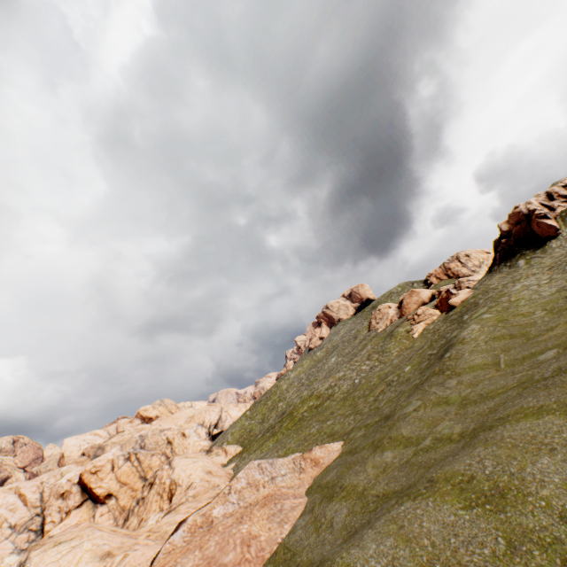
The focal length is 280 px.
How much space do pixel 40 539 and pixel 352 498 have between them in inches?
3094

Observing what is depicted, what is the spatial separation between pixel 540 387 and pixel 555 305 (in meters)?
12.3

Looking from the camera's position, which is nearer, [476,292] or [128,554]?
[128,554]

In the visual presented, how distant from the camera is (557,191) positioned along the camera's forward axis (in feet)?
99.4

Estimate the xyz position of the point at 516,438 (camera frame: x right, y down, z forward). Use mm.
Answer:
(5317, 3521, 6457)

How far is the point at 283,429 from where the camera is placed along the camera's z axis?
152 feet

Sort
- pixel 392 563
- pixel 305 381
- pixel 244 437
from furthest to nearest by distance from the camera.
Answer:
pixel 305 381
pixel 244 437
pixel 392 563

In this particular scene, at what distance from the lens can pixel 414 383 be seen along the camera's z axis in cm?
2067

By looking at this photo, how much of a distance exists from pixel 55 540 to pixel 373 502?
2551cm

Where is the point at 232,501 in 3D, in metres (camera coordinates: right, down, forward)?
(-2.63, 11.27, 14.62)

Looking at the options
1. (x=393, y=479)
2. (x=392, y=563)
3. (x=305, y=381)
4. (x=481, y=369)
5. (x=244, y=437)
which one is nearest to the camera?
(x=392, y=563)

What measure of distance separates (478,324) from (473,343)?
3004mm

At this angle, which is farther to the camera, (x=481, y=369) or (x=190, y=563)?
(x=481, y=369)

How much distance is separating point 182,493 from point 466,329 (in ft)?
83.8

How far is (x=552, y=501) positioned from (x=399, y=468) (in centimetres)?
632

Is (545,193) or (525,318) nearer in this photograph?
(525,318)

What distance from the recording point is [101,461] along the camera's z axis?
63.8 metres

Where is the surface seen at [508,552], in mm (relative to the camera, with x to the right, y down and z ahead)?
(3442, 4105, 4328)

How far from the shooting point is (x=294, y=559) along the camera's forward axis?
8.53 metres

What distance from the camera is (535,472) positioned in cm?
534

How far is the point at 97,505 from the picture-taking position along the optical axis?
60250mm

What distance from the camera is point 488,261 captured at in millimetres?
75750

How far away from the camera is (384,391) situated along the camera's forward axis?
27.3m
